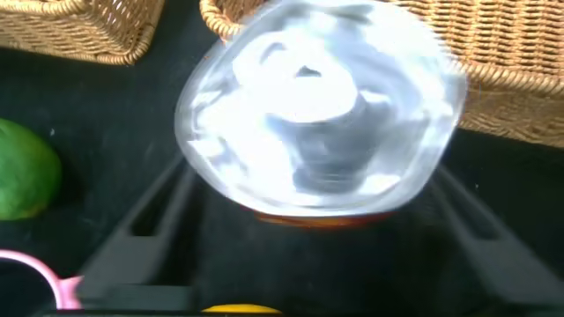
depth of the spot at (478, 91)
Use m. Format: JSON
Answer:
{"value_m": 0.146}
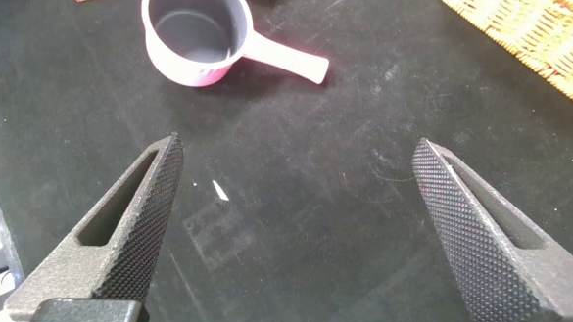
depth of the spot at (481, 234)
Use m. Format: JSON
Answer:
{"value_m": 0.085}
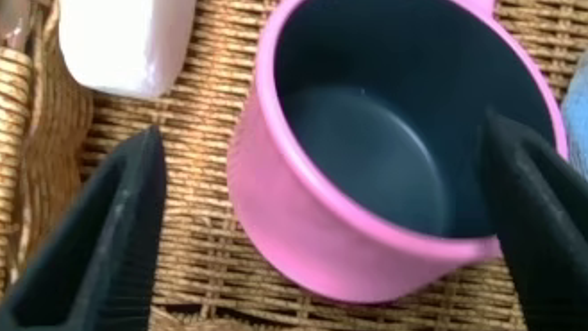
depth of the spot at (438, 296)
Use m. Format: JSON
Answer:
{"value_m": 0.217}
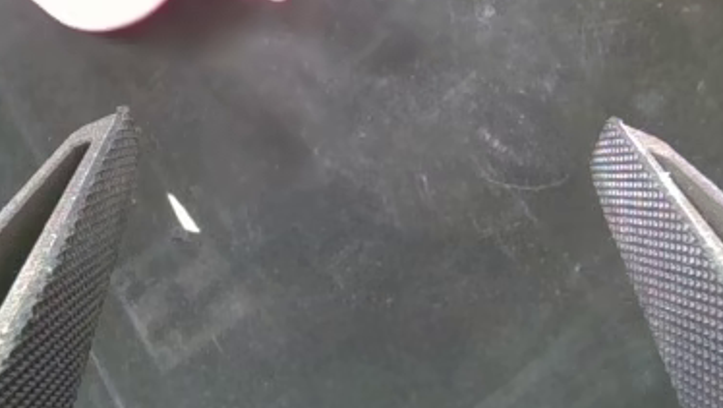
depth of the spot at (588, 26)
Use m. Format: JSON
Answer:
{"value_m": 0.279}
